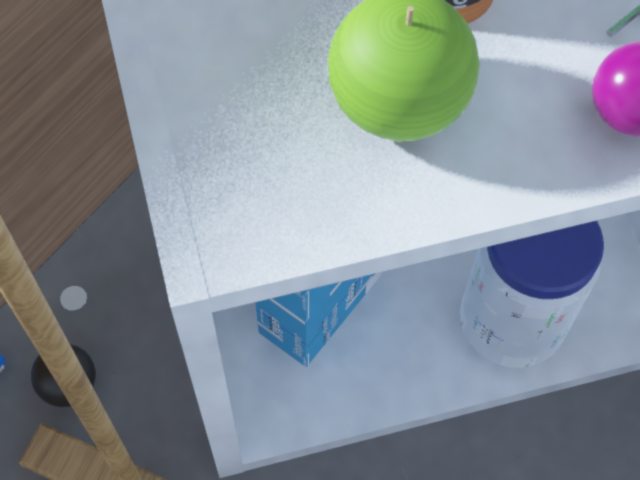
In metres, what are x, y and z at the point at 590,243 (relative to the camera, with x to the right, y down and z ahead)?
(0.160, 0.002, 0.669)

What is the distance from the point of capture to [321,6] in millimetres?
560

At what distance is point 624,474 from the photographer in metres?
0.757

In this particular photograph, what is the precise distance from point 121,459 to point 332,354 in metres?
0.181

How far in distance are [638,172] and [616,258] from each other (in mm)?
299

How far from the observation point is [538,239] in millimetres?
670

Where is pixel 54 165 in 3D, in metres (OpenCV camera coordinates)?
(-0.288, -0.081, 1.229)

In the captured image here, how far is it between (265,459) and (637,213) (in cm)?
31.3

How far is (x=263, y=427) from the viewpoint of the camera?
2.467 feet

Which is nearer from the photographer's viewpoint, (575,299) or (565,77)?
(565,77)

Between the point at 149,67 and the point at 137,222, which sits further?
the point at 137,222

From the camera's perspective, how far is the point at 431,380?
76.7 cm

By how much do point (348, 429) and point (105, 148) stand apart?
65.3 cm

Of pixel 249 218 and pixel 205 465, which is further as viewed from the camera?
pixel 205 465

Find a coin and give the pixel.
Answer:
[73,298]

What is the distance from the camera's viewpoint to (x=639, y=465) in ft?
2.492

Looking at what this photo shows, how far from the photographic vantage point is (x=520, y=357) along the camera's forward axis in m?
0.748

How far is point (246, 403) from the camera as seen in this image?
0.759 m
